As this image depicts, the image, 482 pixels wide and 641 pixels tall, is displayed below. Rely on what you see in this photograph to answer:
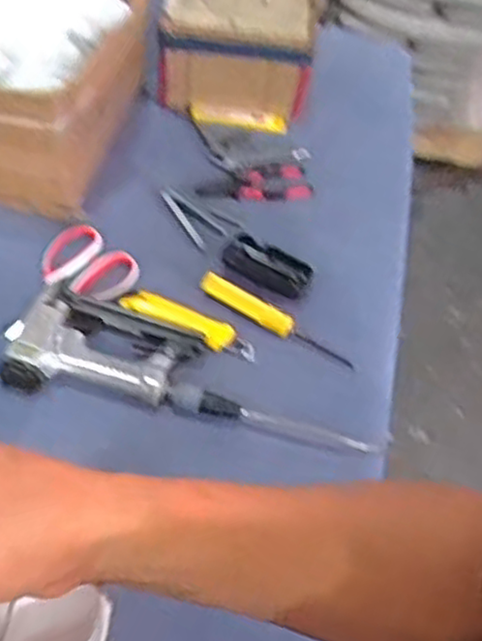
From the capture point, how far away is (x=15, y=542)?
0.24 metres

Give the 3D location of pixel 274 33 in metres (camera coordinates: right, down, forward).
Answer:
(0.045, -0.391, 0.982)

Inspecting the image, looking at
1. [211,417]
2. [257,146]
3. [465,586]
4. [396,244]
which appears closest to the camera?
[465,586]

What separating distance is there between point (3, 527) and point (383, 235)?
29.92 inches

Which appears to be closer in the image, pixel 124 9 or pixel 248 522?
pixel 248 522

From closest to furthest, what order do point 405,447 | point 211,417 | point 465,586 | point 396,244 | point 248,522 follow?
point 248,522 < point 465,586 < point 211,417 < point 396,244 < point 405,447

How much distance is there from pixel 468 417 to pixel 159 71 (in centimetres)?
107.8

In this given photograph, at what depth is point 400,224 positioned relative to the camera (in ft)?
3.14

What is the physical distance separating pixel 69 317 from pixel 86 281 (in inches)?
3.73

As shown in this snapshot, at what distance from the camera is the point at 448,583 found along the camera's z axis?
0.35 meters

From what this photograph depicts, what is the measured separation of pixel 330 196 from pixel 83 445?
468 millimetres

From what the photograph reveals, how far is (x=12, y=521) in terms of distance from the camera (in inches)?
9.58

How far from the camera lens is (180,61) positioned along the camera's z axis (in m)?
1.02

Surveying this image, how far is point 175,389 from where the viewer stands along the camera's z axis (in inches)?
30.10

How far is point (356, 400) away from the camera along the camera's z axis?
2.642 ft

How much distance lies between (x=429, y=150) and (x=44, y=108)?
1.53m

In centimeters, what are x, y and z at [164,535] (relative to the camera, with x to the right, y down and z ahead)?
(-3.0, 8.3, 27.6)

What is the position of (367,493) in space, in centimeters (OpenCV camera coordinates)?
(6.1, 8.4, 35.6)

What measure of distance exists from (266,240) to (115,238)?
186mm

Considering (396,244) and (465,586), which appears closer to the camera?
(465,586)

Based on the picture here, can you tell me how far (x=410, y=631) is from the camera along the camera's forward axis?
342 millimetres

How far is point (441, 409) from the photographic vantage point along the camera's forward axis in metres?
1.68

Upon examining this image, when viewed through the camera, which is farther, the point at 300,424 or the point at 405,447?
the point at 405,447
